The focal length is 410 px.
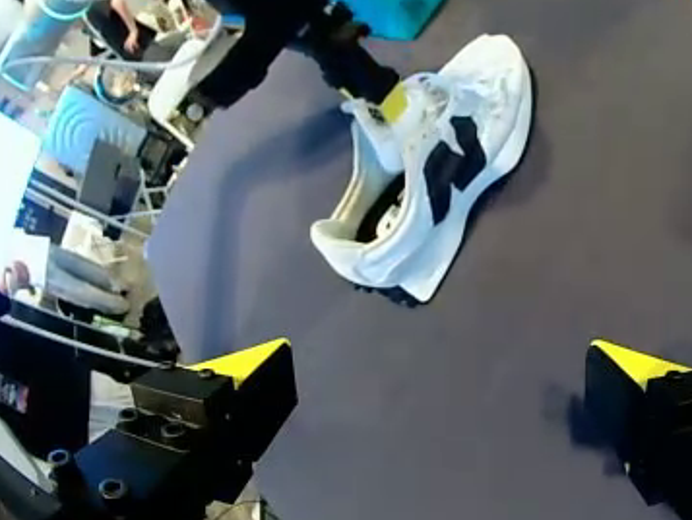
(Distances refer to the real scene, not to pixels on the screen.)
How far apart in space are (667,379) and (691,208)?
26.7 cm

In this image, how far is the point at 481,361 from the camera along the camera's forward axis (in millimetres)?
333

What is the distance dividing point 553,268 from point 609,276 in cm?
5.0

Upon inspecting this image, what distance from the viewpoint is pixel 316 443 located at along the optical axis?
0.439m

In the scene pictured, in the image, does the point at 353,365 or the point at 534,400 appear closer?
the point at 534,400

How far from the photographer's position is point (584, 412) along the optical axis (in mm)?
260

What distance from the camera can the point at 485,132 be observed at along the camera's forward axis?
13.32 inches

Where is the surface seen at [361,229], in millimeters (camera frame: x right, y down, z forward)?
(15, -28, 383)

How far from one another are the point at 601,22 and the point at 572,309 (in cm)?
31.4

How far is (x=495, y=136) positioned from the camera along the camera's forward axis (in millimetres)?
339

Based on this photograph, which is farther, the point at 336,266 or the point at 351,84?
the point at 336,266

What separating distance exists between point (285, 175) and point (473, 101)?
35.5 centimetres

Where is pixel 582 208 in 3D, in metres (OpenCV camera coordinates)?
(0.198, -0.040, 0.301)

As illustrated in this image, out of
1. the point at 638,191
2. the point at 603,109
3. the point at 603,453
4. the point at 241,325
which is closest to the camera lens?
the point at 603,453

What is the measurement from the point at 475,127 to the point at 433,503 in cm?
35.1

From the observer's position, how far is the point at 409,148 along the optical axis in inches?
12.36

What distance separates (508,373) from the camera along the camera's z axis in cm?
31.3

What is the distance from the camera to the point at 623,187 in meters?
0.278

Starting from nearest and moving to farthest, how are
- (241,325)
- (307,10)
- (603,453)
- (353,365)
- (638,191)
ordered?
(307,10), (603,453), (638,191), (353,365), (241,325)

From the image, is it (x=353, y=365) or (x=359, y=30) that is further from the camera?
(x=353, y=365)

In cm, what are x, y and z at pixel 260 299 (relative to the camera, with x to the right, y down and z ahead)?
(-12.3, 5.8, 57.6)

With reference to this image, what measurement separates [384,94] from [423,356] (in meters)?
0.238

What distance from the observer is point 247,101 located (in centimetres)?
83.2
